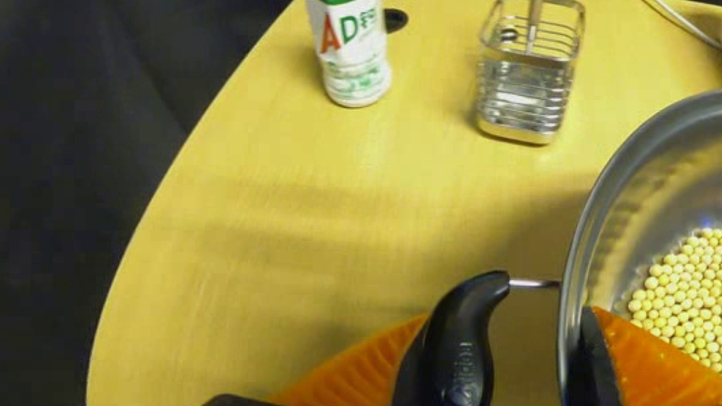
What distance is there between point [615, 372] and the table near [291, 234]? 10.0 inches
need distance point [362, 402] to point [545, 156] 11.4 inches
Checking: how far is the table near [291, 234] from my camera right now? 12.6 inches
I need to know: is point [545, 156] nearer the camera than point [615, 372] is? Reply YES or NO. NO
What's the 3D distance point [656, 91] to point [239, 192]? 16.1 inches
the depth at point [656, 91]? 13.5 inches
